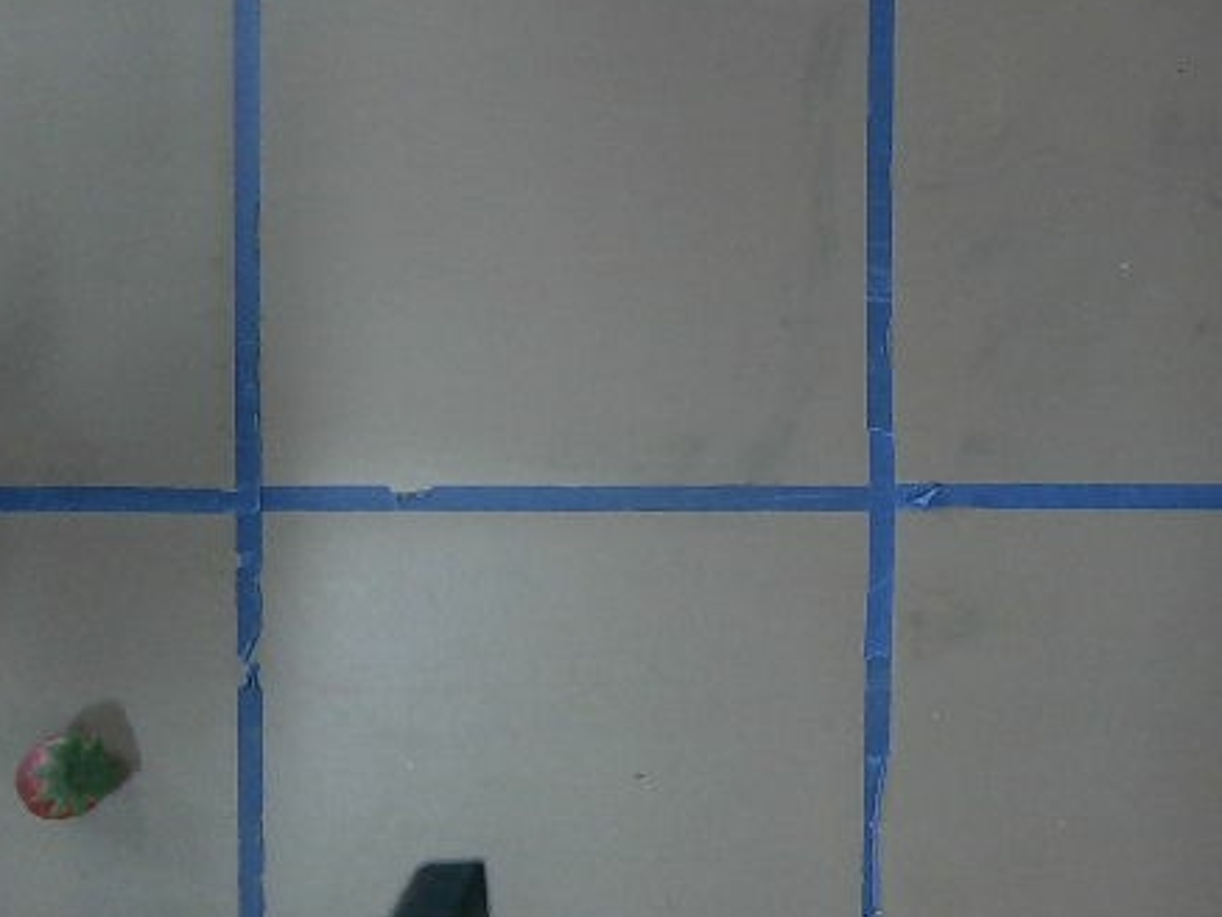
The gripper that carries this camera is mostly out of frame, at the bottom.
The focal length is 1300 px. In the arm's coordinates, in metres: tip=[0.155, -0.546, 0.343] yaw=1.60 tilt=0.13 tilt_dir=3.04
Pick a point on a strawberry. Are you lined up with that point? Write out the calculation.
Strawberry: pixel (68, 770)
Going straight down, the gripper lands at: (807, 592)
Error right in the picture: about -0.275 m
Error up in the picture: about -0.056 m
Picture right, in the arm's axes = (cos(yaw), sin(yaw)) = (cos(1.60), sin(1.60)) = (-0.029, 1.000)
Picture up, in the arm's axes = (-sin(yaw), cos(yaw)) = (-1.000, -0.029)
Move = error right * picture right + error up * picture up = -0.275 * (-0.029, 1.000) + (-0.056) * (-1.000, -0.029) = (0.064, -0.273) m
Target = tip + move = (0.155, -0.546) + (0.064, -0.273) = (0.219, -0.819) m
Length of the move = sqrt(0.064^2 + (-0.273)^2) = 0.280 m
Lined up (within 0.02 m)? 0.280 >= 0.02, so no
